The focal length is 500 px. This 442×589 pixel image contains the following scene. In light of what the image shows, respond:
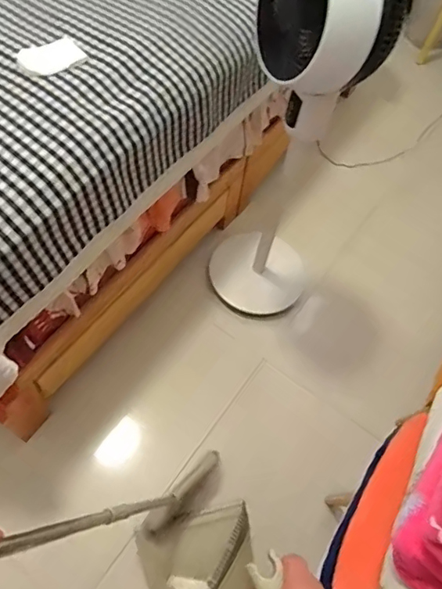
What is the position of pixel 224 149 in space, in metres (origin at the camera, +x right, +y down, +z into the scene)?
(0.010, -0.408, 1.368)

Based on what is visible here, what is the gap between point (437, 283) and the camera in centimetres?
188.3

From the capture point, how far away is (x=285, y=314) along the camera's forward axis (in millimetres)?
1621

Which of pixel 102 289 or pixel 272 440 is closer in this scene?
pixel 102 289

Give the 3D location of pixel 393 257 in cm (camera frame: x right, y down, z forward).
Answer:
(62.2, -13.5, 181.1)

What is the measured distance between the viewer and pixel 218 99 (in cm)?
118.2

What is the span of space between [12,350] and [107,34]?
2.385 feet

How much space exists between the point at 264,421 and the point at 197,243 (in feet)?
1.938

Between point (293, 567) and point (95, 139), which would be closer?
point (293, 567)

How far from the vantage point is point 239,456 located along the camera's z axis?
1384 millimetres

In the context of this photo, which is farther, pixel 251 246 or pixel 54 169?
pixel 251 246

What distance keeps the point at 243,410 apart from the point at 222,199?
65.0cm

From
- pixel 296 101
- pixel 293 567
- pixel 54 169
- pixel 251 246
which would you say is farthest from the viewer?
pixel 251 246

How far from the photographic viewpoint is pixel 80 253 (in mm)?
1012

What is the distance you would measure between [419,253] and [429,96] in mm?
1082

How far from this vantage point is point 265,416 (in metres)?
1.442

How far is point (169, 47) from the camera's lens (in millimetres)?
1061

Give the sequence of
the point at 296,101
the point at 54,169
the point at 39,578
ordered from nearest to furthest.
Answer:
the point at 54,169, the point at 296,101, the point at 39,578

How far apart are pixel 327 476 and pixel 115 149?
3.234 ft

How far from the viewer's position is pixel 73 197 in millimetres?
902

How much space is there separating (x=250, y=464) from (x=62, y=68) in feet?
3.541

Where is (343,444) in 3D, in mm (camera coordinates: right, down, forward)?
(334, 407, 1399)

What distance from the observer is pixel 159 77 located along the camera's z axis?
1033 mm
